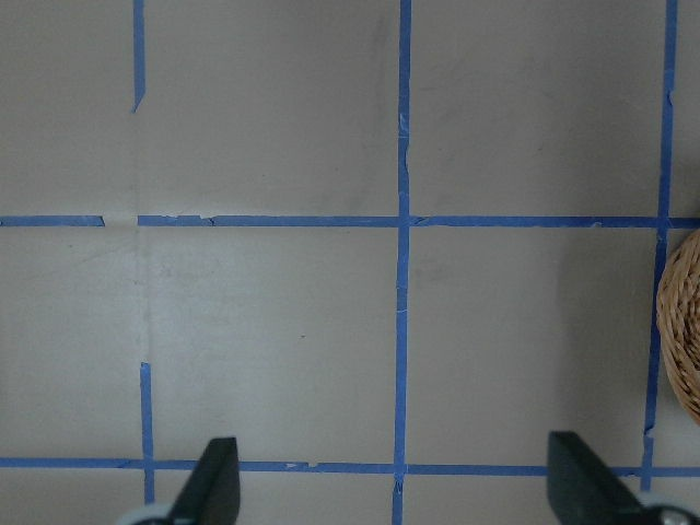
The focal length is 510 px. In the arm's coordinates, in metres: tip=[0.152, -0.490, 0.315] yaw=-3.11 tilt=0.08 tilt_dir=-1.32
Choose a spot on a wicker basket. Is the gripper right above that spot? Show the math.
Wicker basket: pixel (679, 287)
Spot straight below the gripper: (374, 317)
Offset right in the picture ≈ 0.239 m
Offset up in the picture ≈ 0.029 m
Picture right, in the arm's axes = (cos(yaw), sin(yaw)) = (cos(-3.11), sin(-3.11)) = (-1.000, -0.032)
Picture up, in the arm's axes = (-sin(yaw), cos(yaw)) = (0.032, -1.000)
Move = offset right × picture right + offset up × picture up = 0.239 × (-1.000, -0.032) + 0.029 × (0.032, -1.000) = (-0.238, -0.037) m
Target = tip + move = (0.152, -0.490) + (-0.238, -0.037) = (-0.086, -0.527) m
Length of the move = √((-0.238)² + (-0.037)²) = 0.241 m
Lined up (within 0.02 m)? 0.241 ≥ 0.02, so no
